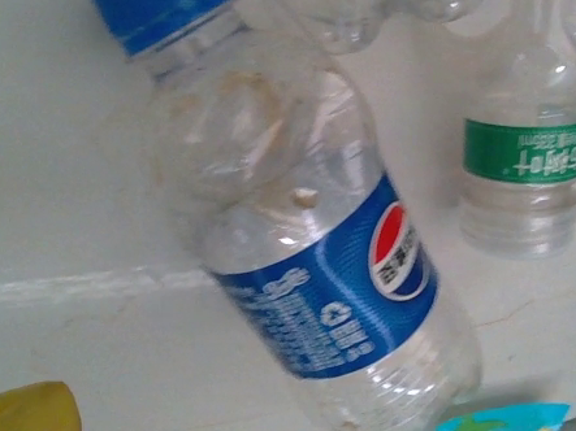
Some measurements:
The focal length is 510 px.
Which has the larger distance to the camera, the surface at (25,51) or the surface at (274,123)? The surface at (25,51)
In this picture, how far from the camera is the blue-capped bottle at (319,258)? About 12.2 cm
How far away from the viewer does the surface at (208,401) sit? About 18.8 cm
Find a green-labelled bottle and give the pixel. (523,153)
